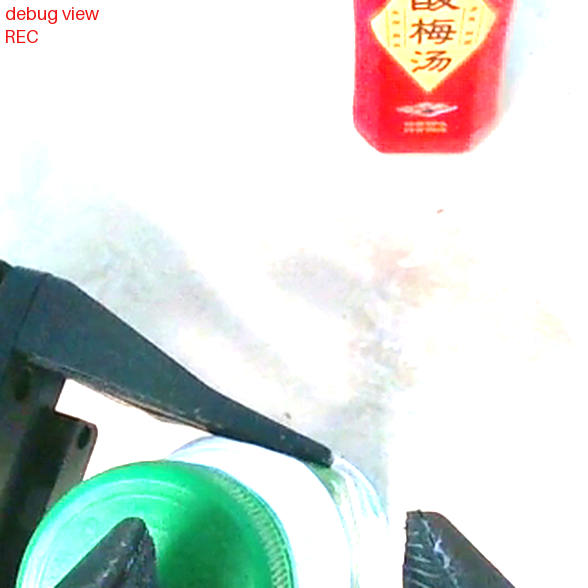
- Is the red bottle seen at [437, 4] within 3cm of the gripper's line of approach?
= no
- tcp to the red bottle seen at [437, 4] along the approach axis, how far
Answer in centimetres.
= 17.3
